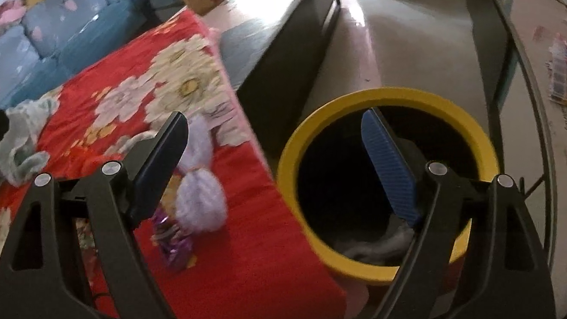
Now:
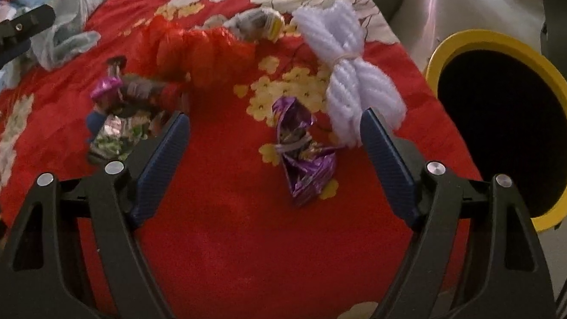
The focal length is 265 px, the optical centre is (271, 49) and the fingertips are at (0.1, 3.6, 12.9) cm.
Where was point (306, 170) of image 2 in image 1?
[171, 250]
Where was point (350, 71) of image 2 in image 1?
[190, 181]
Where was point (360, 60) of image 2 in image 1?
[201, 170]
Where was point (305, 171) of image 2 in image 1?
[171, 251]
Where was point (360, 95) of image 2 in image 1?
[193, 201]
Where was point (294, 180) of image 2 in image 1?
[168, 257]
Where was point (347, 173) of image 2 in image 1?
[203, 249]
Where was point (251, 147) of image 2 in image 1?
[145, 236]
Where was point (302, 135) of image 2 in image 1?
[168, 228]
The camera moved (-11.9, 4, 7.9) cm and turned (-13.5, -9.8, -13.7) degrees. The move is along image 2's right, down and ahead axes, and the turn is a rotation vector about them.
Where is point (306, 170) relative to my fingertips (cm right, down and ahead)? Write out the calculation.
In image 1: (171, 250)
Lens distortion: too large to triangulate
Estimated depth ≈ 15.9 cm
Right of the camera ≈ 2.3 cm
Down from the camera ≈ 7.9 cm
From the fingertips = (right, down, depth) − fingertips = (2.3, 7.9, 15.9) − (0.1, 3.6, 12.9) = (2.2, 4.3, 3.0) cm
Between the fingers? no
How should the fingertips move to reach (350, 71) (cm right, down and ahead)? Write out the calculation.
In image 1: (190, 181)
Lens distortion: too large to triangulate
Estimated depth ≈ 18.7 cm
Right of the camera ≈ 5.8 cm
Down from the camera ≈ 1.6 cm
From the fingertips = (right, down, depth) − fingertips = (5.8, 1.6, 18.7) − (0.1, 3.6, 12.9) = (5.7, -2.0, 5.8) cm
Between the fingers? no
